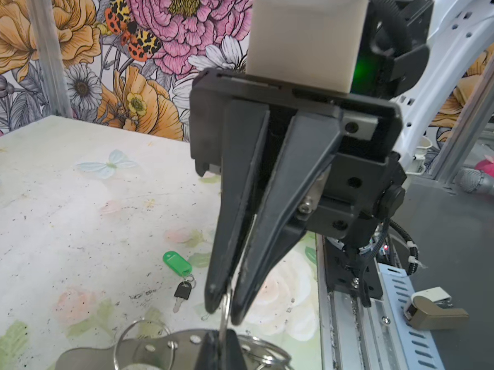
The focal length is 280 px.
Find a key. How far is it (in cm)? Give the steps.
Position in the image: (185, 287)
Endpoints: (175, 312), (186, 281)
Span in the image = √((186 - 175)² + (312 - 281)²) = 33 px
Physical span ≈ 3.8 cm
Distance from the camera = focal length · physical span / span in the image = 280 · 3.8 / 33 = 32.2 cm
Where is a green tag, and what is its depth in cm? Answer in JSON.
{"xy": [177, 263], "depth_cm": 38.8}
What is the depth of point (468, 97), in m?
0.579
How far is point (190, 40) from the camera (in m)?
0.671
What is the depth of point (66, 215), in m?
0.453
